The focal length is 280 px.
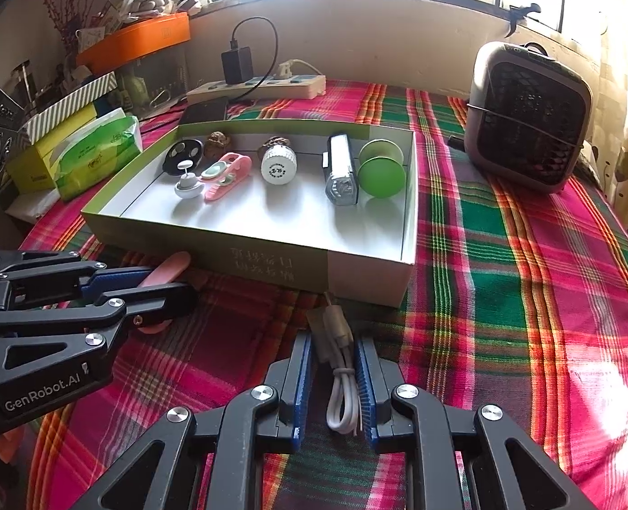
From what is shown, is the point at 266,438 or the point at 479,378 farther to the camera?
the point at 479,378

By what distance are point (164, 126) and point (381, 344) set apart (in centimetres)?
44.6

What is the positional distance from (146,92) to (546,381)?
0.72 metres

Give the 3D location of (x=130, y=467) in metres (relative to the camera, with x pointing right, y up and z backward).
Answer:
(-0.047, -0.051, -0.042)

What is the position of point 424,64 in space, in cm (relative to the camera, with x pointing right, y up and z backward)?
(20.3, 37.1, -41.1)

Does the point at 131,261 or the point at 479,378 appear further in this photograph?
the point at 131,261

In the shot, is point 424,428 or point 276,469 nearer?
point 424,428

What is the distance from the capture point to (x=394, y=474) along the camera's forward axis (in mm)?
84

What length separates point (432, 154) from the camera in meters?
0.25

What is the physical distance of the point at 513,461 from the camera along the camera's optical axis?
4.3 centimetres

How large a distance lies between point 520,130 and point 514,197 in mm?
63

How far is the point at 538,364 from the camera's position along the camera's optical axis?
104 millimetres

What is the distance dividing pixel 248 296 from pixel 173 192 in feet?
0.47

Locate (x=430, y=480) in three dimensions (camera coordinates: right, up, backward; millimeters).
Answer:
(25, -49, -41)

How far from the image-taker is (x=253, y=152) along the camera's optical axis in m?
0.26

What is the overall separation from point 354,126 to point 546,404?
238mm

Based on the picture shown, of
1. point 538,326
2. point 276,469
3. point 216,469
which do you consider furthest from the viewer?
point 538,326

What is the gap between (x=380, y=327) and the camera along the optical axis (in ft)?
0.43

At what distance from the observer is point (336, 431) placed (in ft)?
0.32

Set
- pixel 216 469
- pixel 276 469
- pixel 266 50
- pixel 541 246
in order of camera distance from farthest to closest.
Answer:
pixel 266 50 > pixel 541 246 > pixel 276 469 > pixel 216 469

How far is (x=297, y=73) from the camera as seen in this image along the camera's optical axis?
1.538ft

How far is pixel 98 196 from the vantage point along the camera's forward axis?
178mm

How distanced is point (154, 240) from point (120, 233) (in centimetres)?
3.9
